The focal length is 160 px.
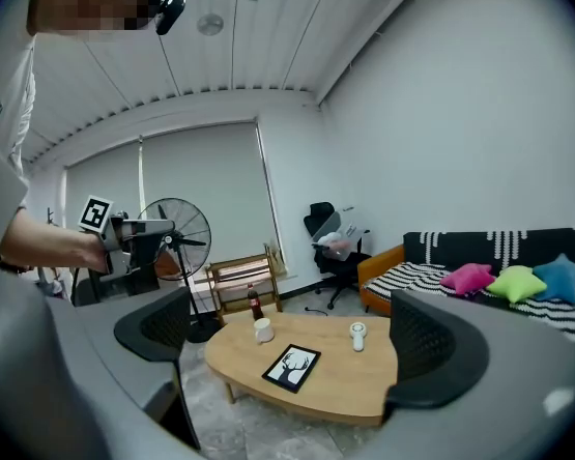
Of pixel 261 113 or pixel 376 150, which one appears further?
pixel 261 113

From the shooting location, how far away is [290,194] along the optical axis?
1946mm

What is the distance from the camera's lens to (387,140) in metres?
1.31

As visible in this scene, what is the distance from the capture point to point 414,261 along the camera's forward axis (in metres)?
1.22

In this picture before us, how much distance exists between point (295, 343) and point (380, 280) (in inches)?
35.45

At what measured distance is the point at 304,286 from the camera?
79.21 inches

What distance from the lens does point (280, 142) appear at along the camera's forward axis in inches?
74.99

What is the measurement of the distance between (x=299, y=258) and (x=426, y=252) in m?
1.37

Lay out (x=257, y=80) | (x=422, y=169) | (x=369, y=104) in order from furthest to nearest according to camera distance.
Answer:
(x=257, y=80)
(x=369, y=104)
(x=422, y=169)

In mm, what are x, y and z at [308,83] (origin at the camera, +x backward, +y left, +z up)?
(-1715, -317, 2105)

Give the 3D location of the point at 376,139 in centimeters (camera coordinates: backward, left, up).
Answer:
(-142.7, -98.7, 97.4)

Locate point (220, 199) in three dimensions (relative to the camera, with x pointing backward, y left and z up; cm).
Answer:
(-188.5, 86.3, 38.4)

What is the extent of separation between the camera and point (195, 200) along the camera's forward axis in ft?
5.90

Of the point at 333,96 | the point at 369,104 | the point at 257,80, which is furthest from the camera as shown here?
the point at 333,96

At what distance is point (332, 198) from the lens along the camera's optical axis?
2.09m

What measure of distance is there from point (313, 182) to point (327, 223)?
57.5 centimetres

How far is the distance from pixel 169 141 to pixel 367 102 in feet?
8.50

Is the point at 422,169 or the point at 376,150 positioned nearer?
the point at 422,169

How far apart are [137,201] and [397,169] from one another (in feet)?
10.20

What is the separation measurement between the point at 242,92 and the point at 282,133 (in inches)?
31.59

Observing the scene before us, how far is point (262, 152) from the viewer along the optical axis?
2.02 metres

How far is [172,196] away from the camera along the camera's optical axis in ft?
5.62

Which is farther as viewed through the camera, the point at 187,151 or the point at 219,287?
the point at 187,151
